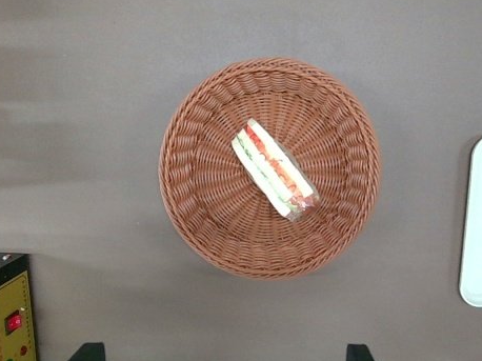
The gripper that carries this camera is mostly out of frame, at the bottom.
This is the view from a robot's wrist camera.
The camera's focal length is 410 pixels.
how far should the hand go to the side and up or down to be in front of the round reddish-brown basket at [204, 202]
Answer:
6.5 cm to the left, then 0.5 cm up
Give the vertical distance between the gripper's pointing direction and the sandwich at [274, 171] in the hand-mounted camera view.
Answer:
5.4 cm up
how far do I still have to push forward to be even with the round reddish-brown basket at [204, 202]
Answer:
About 43.4 cm
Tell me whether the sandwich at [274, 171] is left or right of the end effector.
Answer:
Right
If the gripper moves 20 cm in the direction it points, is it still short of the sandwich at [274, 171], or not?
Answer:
Yes
